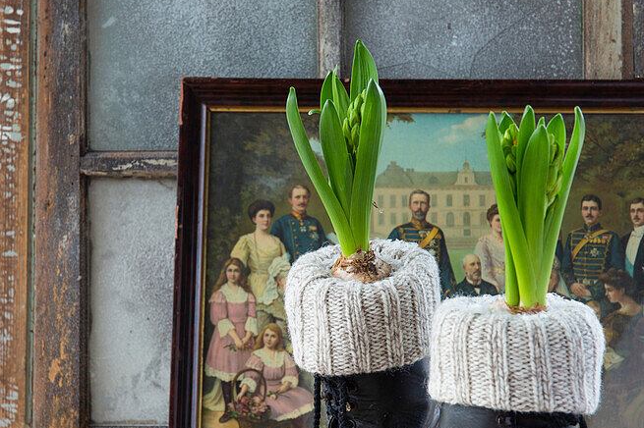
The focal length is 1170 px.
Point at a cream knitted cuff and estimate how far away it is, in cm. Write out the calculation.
Location: (517, 355)
Edge pixels: (431, 348), (602, 362)
Size in pixels = √((602 − 431)² + (362 − 348)²) = 172 px
Actual size ≈ 10.1 cm
Depth = focal length × actual size / size in pixels = 1170 × 10.1 / 172 = 68.7 cm
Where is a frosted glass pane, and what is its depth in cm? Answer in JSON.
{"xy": [191, 12], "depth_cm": 108.3}
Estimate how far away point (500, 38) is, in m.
1.072
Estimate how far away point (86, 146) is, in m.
1.093
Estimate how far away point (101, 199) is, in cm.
110.3
